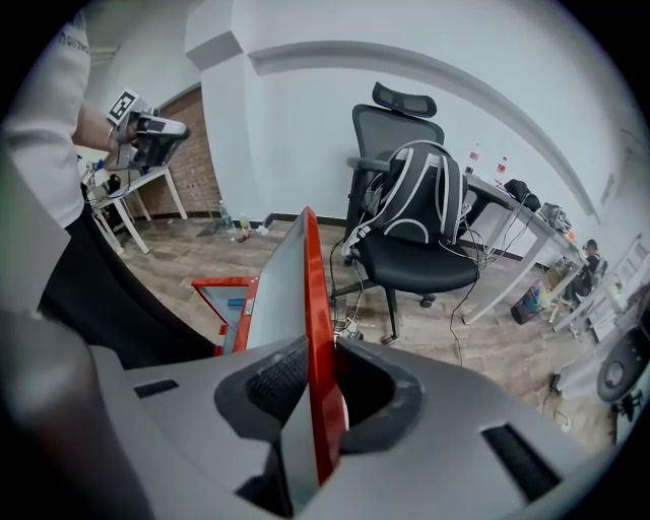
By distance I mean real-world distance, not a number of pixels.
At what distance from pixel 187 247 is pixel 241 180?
850 millimetres

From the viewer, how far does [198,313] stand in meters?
0.768

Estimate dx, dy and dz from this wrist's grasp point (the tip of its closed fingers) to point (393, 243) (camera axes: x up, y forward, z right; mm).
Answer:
(133, 465, 282)

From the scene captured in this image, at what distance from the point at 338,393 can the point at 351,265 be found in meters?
1.056

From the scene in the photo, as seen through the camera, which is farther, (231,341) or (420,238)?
(420,238)

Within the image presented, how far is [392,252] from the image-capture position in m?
0.518

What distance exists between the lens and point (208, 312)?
0.782m

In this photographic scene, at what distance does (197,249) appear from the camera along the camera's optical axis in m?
1.195

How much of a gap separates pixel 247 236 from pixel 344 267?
3.044ft

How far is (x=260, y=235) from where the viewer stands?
4.448 feet

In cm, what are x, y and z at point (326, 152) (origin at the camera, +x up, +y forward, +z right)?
(87.6, 106.0, 2.2)

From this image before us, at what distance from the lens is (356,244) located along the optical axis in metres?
0.596

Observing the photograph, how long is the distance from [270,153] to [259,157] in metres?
0.101

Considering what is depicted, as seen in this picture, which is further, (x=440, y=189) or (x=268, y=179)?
(x=268, y=179)

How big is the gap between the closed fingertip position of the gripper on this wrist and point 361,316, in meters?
0.798

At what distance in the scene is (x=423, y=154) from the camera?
375mm

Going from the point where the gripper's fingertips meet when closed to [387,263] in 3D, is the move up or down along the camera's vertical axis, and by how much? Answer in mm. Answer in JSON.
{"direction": "up", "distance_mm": 53}

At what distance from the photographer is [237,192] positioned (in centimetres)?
119.1

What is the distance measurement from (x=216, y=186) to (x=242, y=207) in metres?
0.507

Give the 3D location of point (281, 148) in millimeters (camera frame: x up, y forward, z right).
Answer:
(940, 1061, -343)

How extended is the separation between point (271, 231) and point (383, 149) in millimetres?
1138

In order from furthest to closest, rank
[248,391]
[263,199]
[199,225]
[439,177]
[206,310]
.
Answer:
[199,225] > [263,199] > [206,310] > [439,177] > [248,391]

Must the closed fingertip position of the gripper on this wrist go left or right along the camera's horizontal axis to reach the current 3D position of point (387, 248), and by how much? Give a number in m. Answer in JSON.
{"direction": "right", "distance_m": 0.238}

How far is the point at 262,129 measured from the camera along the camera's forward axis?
3.131 feet

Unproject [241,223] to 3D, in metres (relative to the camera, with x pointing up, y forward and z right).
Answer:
(0.382, 1.350, -0.794)

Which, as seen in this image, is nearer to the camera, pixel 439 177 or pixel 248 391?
pixel 248 391

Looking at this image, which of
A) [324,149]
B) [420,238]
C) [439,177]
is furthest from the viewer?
[324,149]
